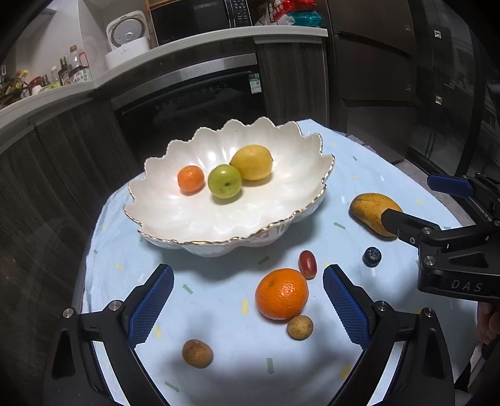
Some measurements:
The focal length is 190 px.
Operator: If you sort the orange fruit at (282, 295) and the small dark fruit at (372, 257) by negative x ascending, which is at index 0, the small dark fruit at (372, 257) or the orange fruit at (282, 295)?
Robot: The small dark fruit
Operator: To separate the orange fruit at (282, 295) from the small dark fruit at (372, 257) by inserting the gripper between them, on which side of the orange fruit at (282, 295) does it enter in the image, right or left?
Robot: Right
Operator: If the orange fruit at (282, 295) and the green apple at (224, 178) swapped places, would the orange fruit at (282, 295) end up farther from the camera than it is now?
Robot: Yes
